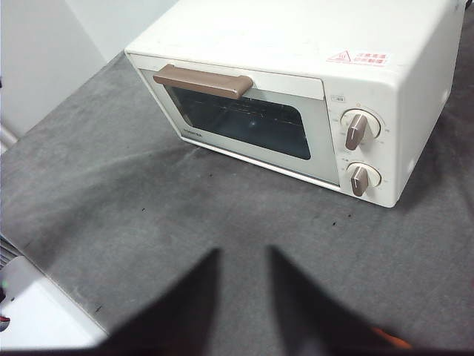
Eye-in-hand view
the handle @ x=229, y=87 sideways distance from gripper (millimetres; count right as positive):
-14
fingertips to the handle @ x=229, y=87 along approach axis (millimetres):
252
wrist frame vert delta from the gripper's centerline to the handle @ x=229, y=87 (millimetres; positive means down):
-34
